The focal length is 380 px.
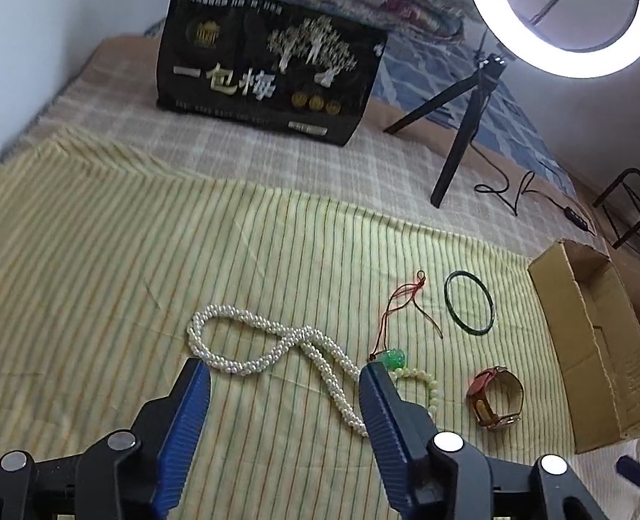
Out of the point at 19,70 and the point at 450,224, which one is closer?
the point at 19,70

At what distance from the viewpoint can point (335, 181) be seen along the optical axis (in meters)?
0.395

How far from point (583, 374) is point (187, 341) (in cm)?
39.9

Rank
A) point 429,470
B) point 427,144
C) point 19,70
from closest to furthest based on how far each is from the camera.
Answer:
point 429,470 < point 19,70 < point 427,144

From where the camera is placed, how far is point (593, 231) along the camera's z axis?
0.645 meters

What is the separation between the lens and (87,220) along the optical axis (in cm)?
25.7

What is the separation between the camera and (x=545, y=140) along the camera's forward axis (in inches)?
67.90

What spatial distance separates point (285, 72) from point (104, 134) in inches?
7.94

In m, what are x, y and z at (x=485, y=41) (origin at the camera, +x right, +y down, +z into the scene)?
(0.764, -0.976, 1.363)

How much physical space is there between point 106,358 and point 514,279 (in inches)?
17.06

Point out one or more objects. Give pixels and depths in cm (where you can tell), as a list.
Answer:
- red cord [420,276]
- striped yellow cloth [67,268]: 22.9 cm
- pale bead bracelet [430,380]
- thick pearl necklace [256,344]
- dark bangle [471,302]
- wristwatch [497,399]: 30.8 cm

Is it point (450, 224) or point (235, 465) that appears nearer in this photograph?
point (235, 465)

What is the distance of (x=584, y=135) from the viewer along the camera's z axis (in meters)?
1.637

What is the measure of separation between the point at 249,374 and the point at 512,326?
0.947 ft

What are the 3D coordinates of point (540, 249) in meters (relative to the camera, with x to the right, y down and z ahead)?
(0.330, -0.019, 0.491)

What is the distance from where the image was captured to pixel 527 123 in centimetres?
94.8

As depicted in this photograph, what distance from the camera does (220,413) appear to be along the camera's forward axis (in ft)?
0.727

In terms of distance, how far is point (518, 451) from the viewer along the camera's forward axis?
282 mm
